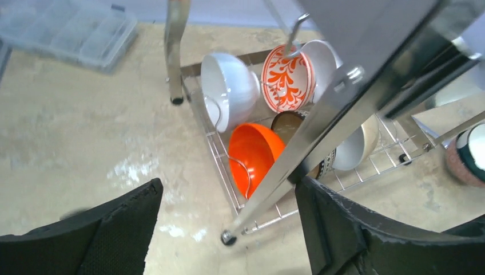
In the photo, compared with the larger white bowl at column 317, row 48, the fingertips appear lower.
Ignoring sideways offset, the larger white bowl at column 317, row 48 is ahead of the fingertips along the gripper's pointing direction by 12.6 in.
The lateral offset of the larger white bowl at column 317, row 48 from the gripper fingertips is 5.2 in to the right.
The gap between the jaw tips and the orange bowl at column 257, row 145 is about 7.8 in.
